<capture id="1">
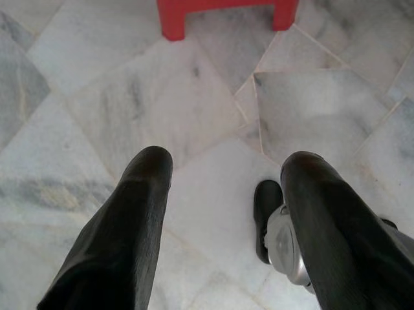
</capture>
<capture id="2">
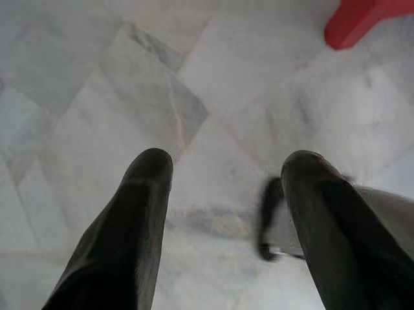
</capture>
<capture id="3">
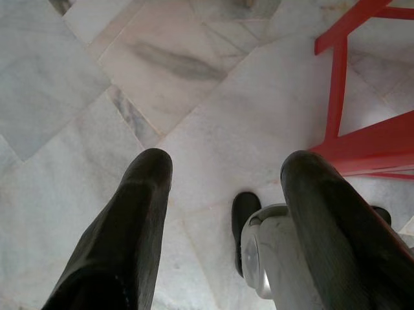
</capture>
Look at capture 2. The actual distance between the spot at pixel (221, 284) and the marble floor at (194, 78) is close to 20.0 inches.
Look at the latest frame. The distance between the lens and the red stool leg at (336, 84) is 19.9 inches.
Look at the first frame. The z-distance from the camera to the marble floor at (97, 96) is 26.3 inches.
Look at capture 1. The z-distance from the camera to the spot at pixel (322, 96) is 25.4 inches.
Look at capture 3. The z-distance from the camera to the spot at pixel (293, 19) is 24.8 inches.
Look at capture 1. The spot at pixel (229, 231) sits 24.6 inches from the camera.
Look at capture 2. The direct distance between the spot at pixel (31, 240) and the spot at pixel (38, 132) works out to 11.2 inches.
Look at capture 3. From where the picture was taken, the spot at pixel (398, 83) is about 23.9 inches away.
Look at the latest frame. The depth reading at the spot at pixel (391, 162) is 13.1 inches.
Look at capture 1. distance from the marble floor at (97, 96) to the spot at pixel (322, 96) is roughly 22.2 inches
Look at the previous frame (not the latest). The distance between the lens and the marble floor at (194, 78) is 25.6 inches.
